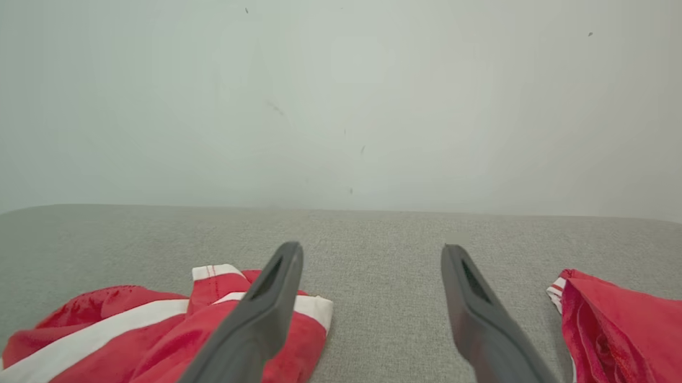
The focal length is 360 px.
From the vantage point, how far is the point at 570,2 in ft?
1.735

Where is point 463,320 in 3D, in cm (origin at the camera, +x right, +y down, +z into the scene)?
(3.1, 3.2, 8.3)

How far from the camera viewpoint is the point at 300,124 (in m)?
0.704

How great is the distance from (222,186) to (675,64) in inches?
34.05

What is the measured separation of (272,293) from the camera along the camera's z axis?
0.282 ft

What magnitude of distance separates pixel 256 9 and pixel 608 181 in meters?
0.705

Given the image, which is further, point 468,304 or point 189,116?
point 189,116

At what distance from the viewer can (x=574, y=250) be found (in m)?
0.351

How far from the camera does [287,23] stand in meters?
0.633

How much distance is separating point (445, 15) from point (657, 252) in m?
0.453

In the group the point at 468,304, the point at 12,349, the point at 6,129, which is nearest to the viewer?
the point at 468,304

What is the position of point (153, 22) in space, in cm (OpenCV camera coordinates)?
(-32.7, -29.5, 68.1)

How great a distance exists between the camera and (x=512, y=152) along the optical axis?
0.644m

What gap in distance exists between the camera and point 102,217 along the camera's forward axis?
1.698 ft

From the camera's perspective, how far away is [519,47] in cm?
57.1

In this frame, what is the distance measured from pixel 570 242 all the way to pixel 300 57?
52.0 cm

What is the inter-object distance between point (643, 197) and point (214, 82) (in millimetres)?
849

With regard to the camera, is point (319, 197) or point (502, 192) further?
point (319, 197)

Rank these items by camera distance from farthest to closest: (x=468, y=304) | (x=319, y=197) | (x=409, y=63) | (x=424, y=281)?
(x=319, y=197), (x=409, y=63), (x=424, y=281), (x=468, y=304)

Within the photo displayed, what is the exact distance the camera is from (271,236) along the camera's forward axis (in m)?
0.420

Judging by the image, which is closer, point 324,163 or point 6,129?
point 324,163

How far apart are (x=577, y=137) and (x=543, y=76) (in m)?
0.131

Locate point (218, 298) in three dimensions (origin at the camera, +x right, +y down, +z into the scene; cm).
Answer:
(-9.2, 8.1, 26.7)
